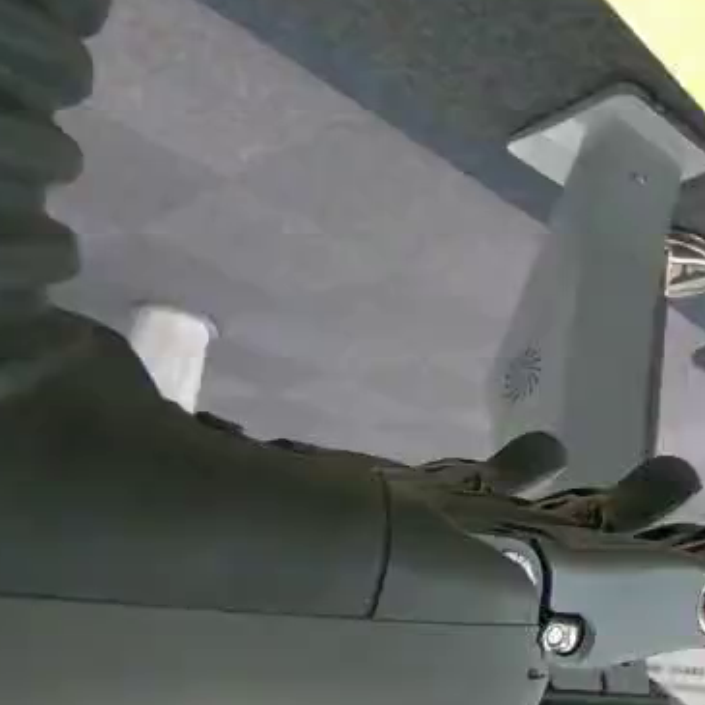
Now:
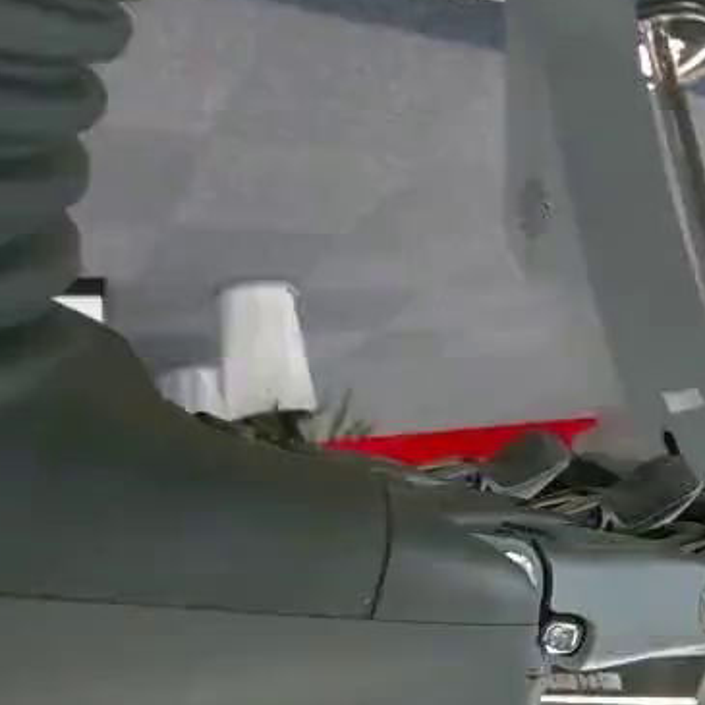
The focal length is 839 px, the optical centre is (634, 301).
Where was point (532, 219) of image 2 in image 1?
[519, 384]
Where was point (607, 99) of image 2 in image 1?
[624, 298]
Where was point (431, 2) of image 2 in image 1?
[490, 156]
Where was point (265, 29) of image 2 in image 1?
[334, 118]
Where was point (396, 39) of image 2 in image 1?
[441, 169]
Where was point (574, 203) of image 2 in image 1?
[567, 389]
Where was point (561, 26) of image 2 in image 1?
[606, 231]
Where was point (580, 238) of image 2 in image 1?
[562, 422]
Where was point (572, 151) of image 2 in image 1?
[581, 343]
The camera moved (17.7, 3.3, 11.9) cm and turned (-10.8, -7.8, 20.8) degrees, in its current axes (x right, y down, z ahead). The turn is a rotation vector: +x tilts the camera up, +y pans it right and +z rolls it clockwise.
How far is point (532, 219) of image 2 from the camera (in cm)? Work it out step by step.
Same point in image 1: (519, 384)
Lens distortion: small
Without the rotation = (519, 384) rotated by (10.8, 7.8, -20.8) degrees = (640, 243)
Disparity in x = 640 - 532 = 108 px
Pixels from centre = 640 - 634 = 6 px
Depth = (focal length * move right - pixels from centre * move ahead) / disparity = (839 * 17.7 - 6 * 11.9) / 108 = (14850.3 - 71.4) / 108 = 14778.9 / 108 = 136.8 cm
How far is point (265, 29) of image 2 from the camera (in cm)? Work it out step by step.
Same point in image 1: (334, 118)
Lens distortion: small
Without the rotation = (334, 118) rotated by (10.8, 7.8, -20.8) degrees = (371, 61)
Disparity in x = 371 - 265 = 106 px
Pixels from centre = 371 - 634 = -263 px
Depth = (focal length * move right - pixels from centre * move ahead) / disparity = (839 * 17.7 - (-263) * 11.9) / 106 = (14850.3 - (-3129.7)) / 106 = 17980 / 106 = 169.6 cm
